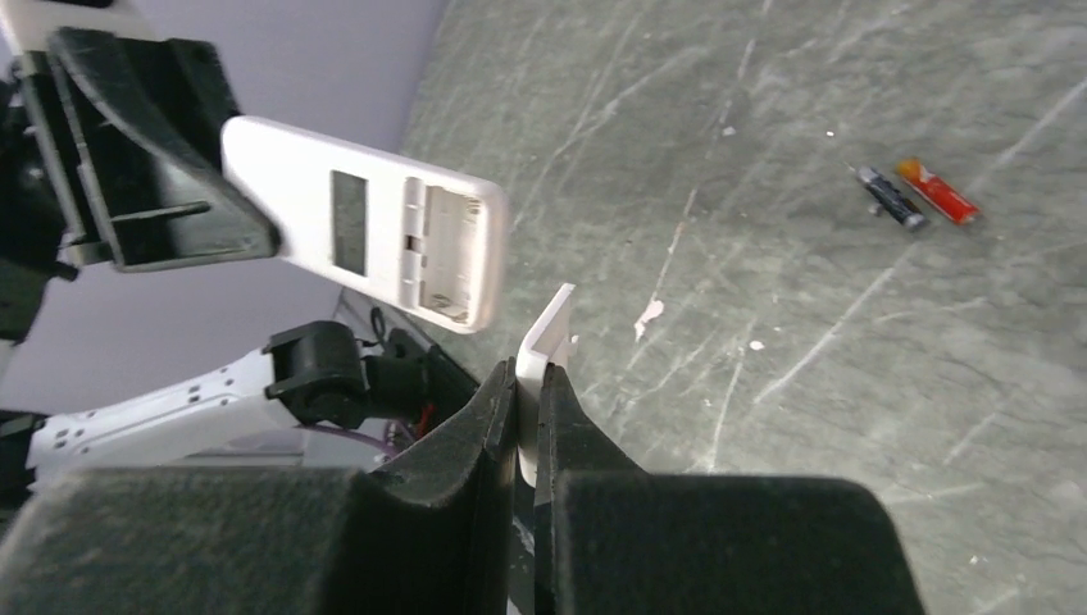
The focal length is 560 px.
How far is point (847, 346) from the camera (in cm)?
28.4
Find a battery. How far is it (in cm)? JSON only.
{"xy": [929, 186], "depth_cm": 26.0}
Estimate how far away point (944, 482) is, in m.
0.245
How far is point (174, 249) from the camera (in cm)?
24.5
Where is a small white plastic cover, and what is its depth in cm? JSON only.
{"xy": [549, 346], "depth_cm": 14.0}
